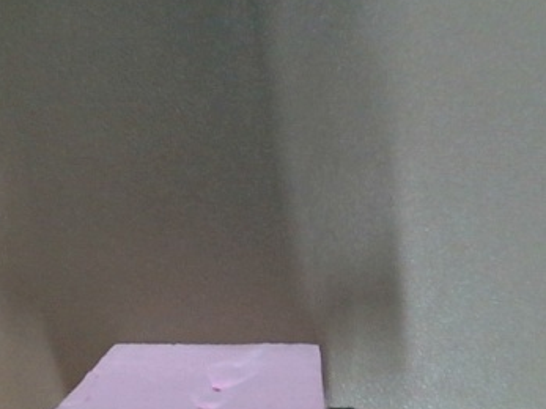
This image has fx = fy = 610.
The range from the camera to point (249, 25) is 0.17m.
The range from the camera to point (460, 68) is 0.17m.
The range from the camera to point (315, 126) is 0.17m.
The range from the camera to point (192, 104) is 0.17m.
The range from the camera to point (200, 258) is 0.17m.
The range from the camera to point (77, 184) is 0.17m.
